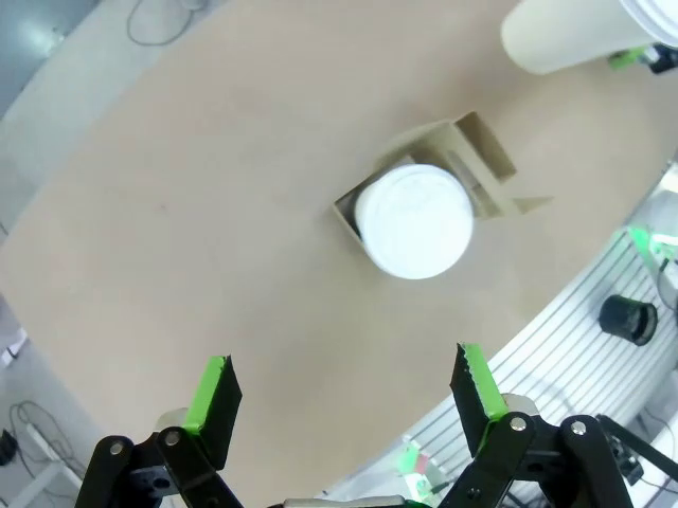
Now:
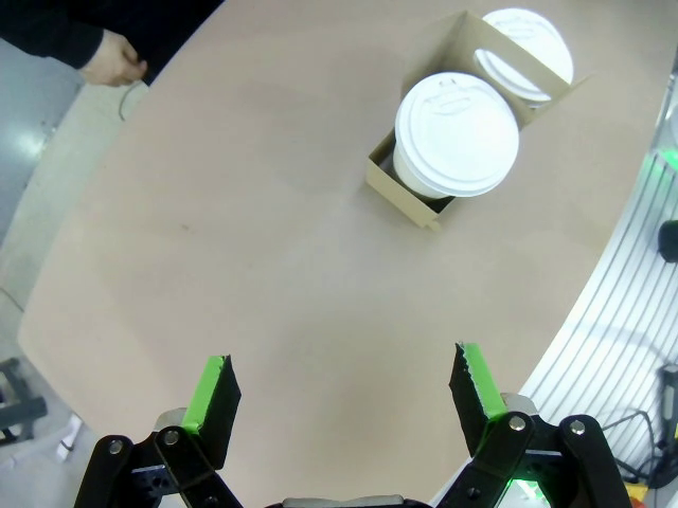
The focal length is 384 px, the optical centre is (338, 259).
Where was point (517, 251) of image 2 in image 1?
[454, 299]
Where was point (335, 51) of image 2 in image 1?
[342, 70]
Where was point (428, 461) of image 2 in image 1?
[333, 454]
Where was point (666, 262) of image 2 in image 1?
[602, 332]
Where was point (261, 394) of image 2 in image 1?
[203, 366]
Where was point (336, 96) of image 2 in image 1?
[330, 117]
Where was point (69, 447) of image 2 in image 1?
[14, 356]
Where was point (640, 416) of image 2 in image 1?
hidden
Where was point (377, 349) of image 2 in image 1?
[310, 353]
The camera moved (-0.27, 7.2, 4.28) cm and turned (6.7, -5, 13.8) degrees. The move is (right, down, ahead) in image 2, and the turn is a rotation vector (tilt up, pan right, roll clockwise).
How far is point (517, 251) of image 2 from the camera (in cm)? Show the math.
Match in image 1: (454, 299)
Lens distortion: too large to triangulate
Depth ≈ 40.9 cm
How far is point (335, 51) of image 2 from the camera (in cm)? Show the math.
Match in image 1: (342, 70)
Lens distortion: too large to triangulate
Depth ≈ 42.6 cm
